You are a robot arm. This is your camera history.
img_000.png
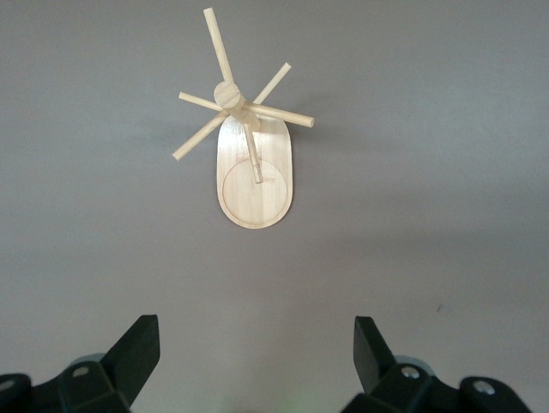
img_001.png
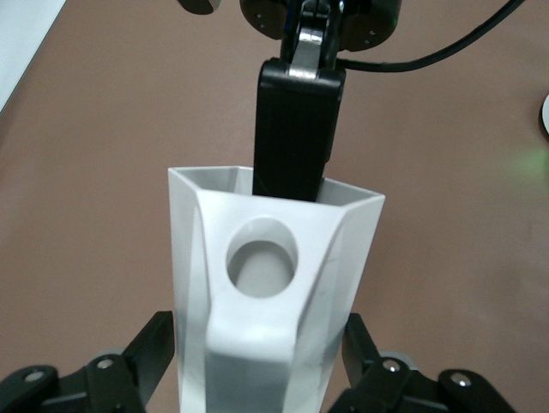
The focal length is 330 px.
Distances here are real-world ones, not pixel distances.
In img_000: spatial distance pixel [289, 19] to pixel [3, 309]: 78 cm
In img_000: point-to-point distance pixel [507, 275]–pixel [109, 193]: 78 cm
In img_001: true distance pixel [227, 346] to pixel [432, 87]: 70 cm
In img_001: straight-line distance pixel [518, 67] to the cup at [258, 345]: 83 cm
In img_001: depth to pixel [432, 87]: 65 cm
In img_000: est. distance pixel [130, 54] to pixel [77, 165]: 22 cm
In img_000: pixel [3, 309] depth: 66 cm
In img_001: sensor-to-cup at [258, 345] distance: 10 cm
